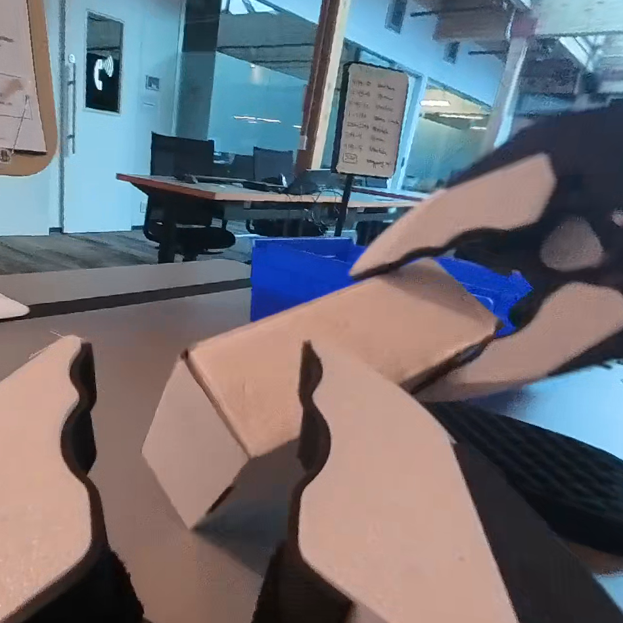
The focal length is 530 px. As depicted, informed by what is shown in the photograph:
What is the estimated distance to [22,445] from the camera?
3.14 inches

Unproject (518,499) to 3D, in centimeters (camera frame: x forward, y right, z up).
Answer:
(8.6, 3.0, -2.9)

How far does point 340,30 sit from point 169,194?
2870mm

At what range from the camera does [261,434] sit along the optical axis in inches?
7.32

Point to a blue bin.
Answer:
[292,289]

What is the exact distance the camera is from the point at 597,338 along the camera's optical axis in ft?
0.825

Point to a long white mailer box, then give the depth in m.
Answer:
[334,350], 0.120 m

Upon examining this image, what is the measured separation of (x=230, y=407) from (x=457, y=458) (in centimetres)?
11.1

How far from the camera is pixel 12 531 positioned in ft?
0.212

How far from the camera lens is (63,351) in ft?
0.353

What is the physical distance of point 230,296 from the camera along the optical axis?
2.559 ft

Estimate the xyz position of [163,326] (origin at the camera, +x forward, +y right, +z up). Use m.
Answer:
(0.581, -0.170, -0.019)

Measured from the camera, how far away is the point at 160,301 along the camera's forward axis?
680 millimetres

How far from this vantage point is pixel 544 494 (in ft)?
1.123
